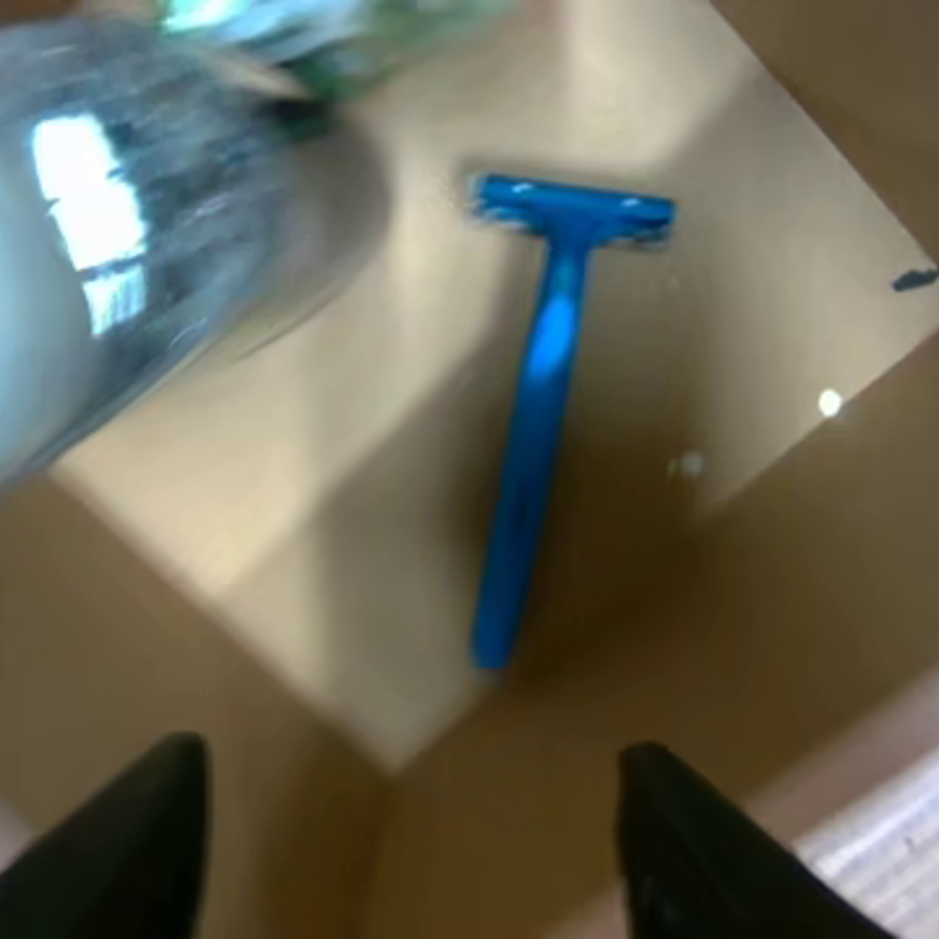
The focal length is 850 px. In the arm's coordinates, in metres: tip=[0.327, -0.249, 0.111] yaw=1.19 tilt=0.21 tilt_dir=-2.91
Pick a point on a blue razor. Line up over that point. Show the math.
Blue razor: at (533, 416)
Where the gripper would land: (475, 481)
Offset right in the image ≈ 0.013 m
Offset up in the image ≈ 0.018 m
Image right, in the arm's axes = (cos(yaw), sin(yaw)) = (cos(1.19), sin(1.19)) = (0.372, 0.928)
Image up, in the arm's axes = (-sin(yaw), cos(yaw)) = (-0.928, 0.372)
Move = offset right × image right + offset up × image up = 0.013 × (0.372, 0.928) + 0.018 × (-0.928, 0.372) = (-0.012, 0.019) m
Target = tip + move = (0.327, -0.249) + (-0.012, 0.019) = (0.315, -0.230) m
Distance to move = √((-0.012)² + 0.019²) = 0.022 m
Lined up before moving (within 0.02 m)? 0.022 ≥ 0.02, so no
